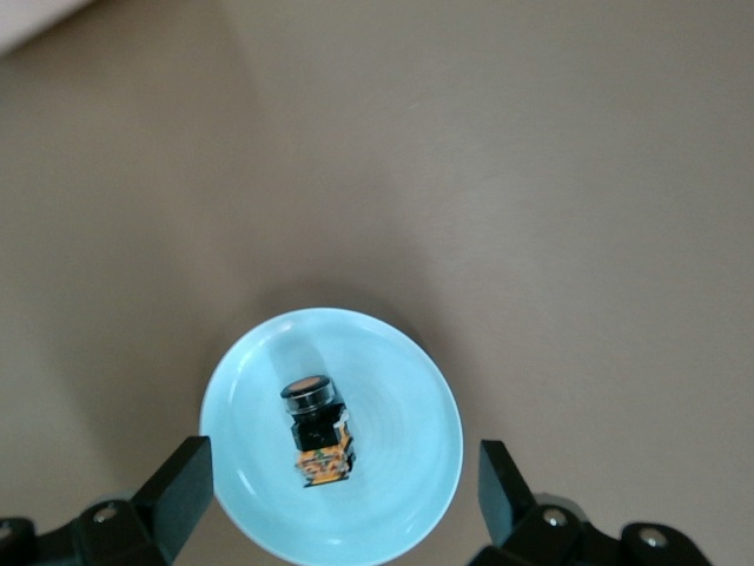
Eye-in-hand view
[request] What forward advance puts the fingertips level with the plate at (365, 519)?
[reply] 0.149 metres
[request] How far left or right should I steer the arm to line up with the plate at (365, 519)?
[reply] 0.002 metres to the right
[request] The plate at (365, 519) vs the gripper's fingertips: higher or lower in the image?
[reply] lower
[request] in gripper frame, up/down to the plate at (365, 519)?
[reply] 0.127 metres down
